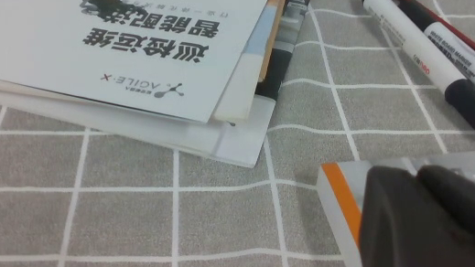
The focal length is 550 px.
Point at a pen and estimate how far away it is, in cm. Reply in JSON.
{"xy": [461, 94], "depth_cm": 31.3}
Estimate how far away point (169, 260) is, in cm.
24.4
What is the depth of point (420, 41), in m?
0.349
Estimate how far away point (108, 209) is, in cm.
26.4
